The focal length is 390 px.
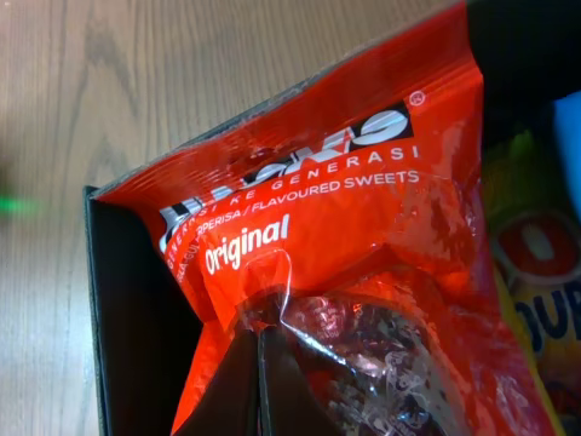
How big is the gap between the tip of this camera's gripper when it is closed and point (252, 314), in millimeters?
11

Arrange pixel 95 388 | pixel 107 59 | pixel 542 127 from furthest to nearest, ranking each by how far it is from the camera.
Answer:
pixel 107 59 → pixel 95 388 → pixel 542 127

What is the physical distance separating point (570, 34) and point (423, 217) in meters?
0.058

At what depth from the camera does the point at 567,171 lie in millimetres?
110

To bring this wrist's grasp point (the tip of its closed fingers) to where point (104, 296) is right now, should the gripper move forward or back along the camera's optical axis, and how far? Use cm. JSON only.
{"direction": "forward", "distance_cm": 1.9}

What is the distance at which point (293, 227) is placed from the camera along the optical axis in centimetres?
9.9

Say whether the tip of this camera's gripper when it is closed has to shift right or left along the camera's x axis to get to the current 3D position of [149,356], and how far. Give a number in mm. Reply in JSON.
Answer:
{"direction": "left", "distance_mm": 35}

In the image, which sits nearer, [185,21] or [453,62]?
[453,62]

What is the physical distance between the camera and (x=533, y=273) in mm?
123

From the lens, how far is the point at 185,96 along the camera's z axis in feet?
0.740

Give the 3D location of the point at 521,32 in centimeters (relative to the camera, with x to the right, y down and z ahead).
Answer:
(5.4, -4.4, 9.8)

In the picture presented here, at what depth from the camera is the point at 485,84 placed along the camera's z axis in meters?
0.113

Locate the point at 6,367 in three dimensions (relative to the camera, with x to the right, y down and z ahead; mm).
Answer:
(-195, 103, 250)

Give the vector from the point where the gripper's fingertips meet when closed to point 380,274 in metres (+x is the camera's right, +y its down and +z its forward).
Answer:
(0.030, -0.021, 0.000)

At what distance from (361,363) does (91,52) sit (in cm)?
29.2

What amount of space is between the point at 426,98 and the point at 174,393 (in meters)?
0.113

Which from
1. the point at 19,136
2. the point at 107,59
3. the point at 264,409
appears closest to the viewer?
the point at 264,409

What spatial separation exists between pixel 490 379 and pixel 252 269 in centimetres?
5.9

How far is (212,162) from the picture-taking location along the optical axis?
0.367 feet

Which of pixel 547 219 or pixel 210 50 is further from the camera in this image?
pixel 210 50

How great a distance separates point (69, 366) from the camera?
225 millimetres

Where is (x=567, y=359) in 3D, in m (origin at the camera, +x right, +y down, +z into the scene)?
(0.076, 0.039, 0.116)

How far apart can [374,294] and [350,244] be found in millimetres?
13

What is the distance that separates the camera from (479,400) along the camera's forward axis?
86 millimetres

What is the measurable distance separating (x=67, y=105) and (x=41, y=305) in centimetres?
14.5

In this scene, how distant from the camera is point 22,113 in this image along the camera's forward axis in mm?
301
